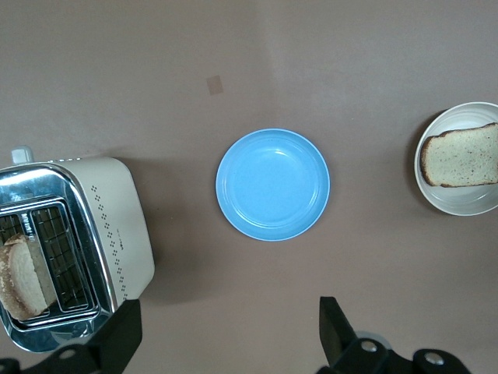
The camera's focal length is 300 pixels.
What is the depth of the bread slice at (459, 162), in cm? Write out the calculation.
Real span: about 9.9 cm
Edges: (458, 130), (461, 186)
Span in the image = sqrt((461 - 458)^2 + (186 - 130)^2) = 56 px
Depth = focal length * real span / span in the image = 300 * 9.9 / 56 = 53.0 cm
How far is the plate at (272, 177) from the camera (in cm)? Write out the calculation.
Real span: about 20.0 cm
Edges: (215, 184), (329, 184)
Span in the image = 329 - 215 = 114 px
Depth = focal length * real span / span in the image = 300 * 20.0 / 114 = 52.6 cm
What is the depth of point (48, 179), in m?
0.362
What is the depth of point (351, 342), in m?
0.111
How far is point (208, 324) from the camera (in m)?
0.592
